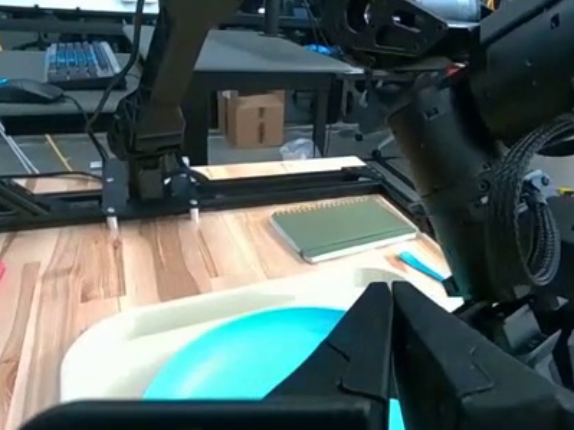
The camera's distance to the light-blue spoon handle at x=422, y=265 comes out to 23.9 inches.
Of the surface at x=298, y=286 and the surface at x=465, y=399, the shallower in depth is the surface at x=465, y=399.
The distance between the lens and the surface at x=334, y=225 is 27.2 inches.
Looking through the camera, the surface at x=337, y=263 is about 23.9 inches away.
Between the surface at x=121, y=10 and the surface at x=118, y=170, the more distant from the lens is the surface at x=121, y=10.
Going straight from the light-blue spoon handle at x=422, y=265 to the surface at x=337, y=263 covers 4.5 inches.
The straight-line distance between the surface at x=298, y=286 and the surface at x=465, y=399 is 19.2 inches.
The distance from the camera to the surface at x=440, y=173 is 9.8 inches.
